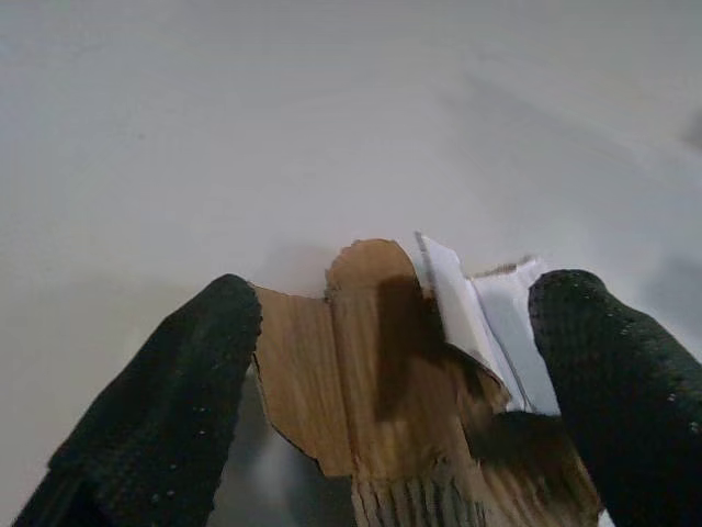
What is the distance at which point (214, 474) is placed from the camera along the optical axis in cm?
7.2

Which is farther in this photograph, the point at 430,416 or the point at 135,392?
the point at 430,416

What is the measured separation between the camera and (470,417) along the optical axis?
10.7 centimetres

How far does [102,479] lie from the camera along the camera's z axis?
0.176 ft

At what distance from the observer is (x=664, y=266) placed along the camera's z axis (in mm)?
208

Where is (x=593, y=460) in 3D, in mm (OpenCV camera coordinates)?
(41, 33, 76)

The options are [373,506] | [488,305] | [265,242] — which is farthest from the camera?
[265,242]

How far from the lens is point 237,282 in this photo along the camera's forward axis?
0.10 meters

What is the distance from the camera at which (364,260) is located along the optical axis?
134mm

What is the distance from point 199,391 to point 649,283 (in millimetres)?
206

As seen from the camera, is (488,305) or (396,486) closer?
(396,486)

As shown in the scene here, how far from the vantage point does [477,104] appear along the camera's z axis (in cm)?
28.2

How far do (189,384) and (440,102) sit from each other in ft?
0.85

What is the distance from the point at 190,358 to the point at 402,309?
0.218ft

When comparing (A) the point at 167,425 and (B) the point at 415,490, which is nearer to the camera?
(A) the point at 167,425

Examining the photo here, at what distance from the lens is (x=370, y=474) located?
0.330 feet

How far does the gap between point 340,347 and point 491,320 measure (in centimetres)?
4.5

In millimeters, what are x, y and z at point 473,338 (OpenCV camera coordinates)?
(31, 18, 115)

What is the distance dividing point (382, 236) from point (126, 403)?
0.493 ft

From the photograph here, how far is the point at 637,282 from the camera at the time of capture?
0.654 feet

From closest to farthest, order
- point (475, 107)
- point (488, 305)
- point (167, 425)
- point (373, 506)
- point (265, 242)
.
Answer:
point (167, 425) < point (373, 506) < point (488, 305) < point (265, 242) < point (475, 107)

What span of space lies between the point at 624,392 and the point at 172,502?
2.69 inches

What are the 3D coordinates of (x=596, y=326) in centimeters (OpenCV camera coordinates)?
(4.2, 1.0, 7.7)
